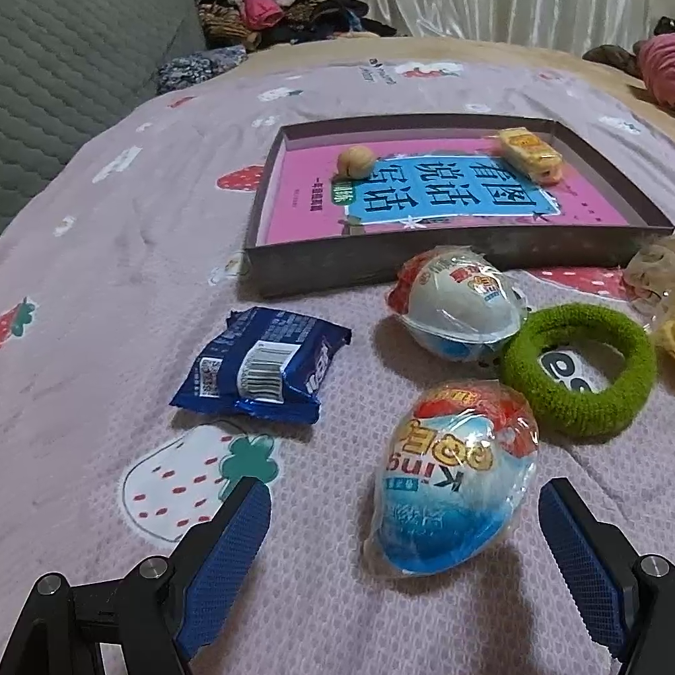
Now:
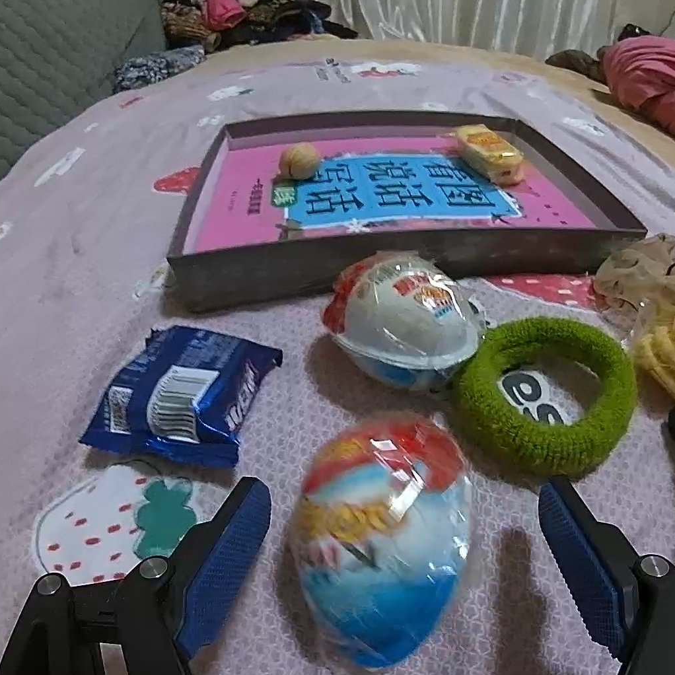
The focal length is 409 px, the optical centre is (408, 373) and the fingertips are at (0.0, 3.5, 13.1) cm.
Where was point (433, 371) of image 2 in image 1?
[484, 345]
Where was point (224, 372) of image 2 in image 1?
[305, 345]
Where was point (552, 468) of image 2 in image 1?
[581, 429]
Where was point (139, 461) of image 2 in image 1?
[224, 422]
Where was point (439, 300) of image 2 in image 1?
[488, 287]
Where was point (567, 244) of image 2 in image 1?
[600, 240]
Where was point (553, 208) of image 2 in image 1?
[589, 206]
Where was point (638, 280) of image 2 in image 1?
[662, 272]
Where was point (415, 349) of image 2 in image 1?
[468, 327]
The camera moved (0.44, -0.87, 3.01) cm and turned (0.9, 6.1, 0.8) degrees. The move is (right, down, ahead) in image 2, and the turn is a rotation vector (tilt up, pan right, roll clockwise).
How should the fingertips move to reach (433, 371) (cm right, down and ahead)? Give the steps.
In image 1: (484, 345)
Lens distortion: small
Corrected for the turn = (484, 345) rotated by (-0.9, -6.1, -0.8) degrees = (439, 351)
Parallax in y = 351 - 371 = -20 px
Pixels from centre = 351 - 373 = -22 px
Depth = (focal length * move down - pixels from centre * move ahead) / parallax = (409 * (-0.87) - (-22) * 3.01) / (-20) = (-355.83 - (-66.22)) / (-20) = -289.61 / (-20) = 14.5 cm
Right of the camera = (x - centre x) * depth / focal length = (433 - 408) * 14.5 / 409 = 0.9 cm
Down from the camera = (y - centre y) * depth / focal length = (371 - 373) * 14.5 / 409 = -0.1 cm
From the fingertips = (right, down, depth) - fingertips = (0.9, -0.1, 14.5) - (0.0, 3.5, 13.1) = (0.9, -3.6, 1.4) cm
Between the fingers? no
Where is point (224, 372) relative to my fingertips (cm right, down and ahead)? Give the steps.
In image 1: (305, 345)
Lens distortion: too large to triangulate
Depth ~ 14.6 cm
Right of the camera ~ -7.1 cm
Down from the camera ~ 0.0 cm
From the fingertips = (right, down, depth) - fingertips = (-7.1, 0.0, 14.6) - (0.0, 3.5, 13.1) = (-7.1, -3.5, 1.5) cm
Between the fingers? no
